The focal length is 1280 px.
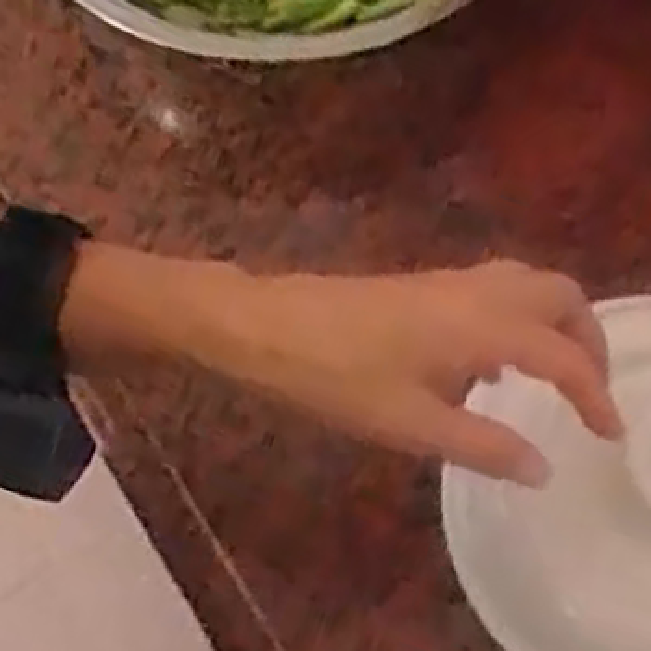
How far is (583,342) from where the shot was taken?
470mm

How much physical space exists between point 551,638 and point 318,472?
0.134m

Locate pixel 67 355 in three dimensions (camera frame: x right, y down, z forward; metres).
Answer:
(-0.088, 0.010, 0.442)

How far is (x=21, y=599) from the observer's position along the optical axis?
1322 millimetres

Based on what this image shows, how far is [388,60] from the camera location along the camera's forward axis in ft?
2.199

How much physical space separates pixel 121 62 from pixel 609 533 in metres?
0.366

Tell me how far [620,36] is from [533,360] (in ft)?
0.966

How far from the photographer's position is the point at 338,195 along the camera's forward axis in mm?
660

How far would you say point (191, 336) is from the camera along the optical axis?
43.3cm

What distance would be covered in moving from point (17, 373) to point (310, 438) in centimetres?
18.7

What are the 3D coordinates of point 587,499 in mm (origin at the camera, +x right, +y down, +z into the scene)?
(107, 71, 515)

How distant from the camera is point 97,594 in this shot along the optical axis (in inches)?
52.32

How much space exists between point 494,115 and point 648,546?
260 millimetres

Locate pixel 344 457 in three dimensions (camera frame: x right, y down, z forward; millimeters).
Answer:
(9, 62, 597)

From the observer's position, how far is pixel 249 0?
26.63 inches

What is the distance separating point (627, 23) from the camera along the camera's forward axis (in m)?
0.685

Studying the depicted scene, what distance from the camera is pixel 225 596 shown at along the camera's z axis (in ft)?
1.850

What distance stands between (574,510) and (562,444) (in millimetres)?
29
